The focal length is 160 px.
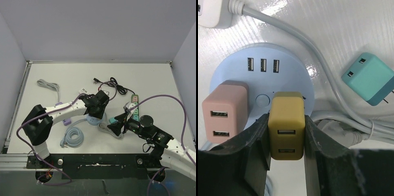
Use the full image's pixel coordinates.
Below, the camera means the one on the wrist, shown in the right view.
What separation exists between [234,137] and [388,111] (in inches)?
7.85

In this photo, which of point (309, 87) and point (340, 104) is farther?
point (340, 104)

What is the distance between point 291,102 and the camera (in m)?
0.126

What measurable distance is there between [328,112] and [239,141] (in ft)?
0.398

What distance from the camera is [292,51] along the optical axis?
0.172 m

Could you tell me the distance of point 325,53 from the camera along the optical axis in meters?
0.175

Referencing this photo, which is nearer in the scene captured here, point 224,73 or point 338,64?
point 224,73

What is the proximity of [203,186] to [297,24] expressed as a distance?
6.16 inches

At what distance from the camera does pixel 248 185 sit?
0.075 m

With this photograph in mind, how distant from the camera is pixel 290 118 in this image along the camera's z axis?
11.1cm

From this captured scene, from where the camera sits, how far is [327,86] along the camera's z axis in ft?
0.624

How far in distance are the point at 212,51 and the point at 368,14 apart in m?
0.165

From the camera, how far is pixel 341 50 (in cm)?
17.5

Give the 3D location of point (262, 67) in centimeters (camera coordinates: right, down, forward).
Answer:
(-3.1, -2.9, 14.9)

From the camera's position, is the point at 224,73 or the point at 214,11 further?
the point at 224,73

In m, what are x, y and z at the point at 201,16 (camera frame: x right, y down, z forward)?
(-0.077, -0.067, 0.127)

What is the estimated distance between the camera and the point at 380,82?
6.52 inches
